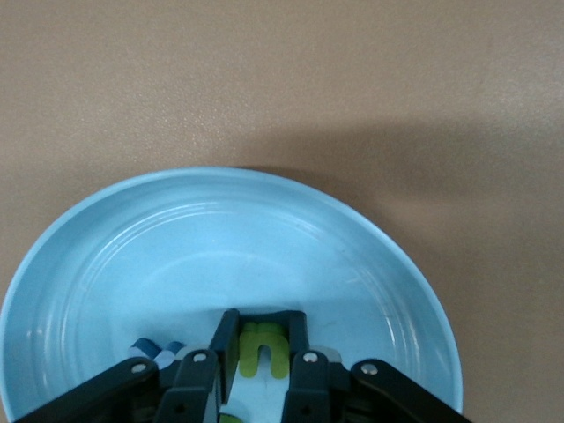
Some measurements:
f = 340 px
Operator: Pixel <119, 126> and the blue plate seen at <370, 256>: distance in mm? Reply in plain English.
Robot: 122 mm or so.
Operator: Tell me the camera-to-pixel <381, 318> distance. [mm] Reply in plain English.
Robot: 152 mm from the camera.
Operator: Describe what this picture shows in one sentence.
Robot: A black gripper with a yellow-green piece between its jaws is over a light blue plate on a plain tan surface, with small blue and white things beside the gripper.
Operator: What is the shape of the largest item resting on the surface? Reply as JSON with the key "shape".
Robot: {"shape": "round"}
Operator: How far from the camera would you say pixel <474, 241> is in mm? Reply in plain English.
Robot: Approximately 148 mm.
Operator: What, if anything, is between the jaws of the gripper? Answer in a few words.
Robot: A yellow-green arch-shaped piece
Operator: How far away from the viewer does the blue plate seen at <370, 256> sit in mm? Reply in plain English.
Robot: Looks like 138 mm.
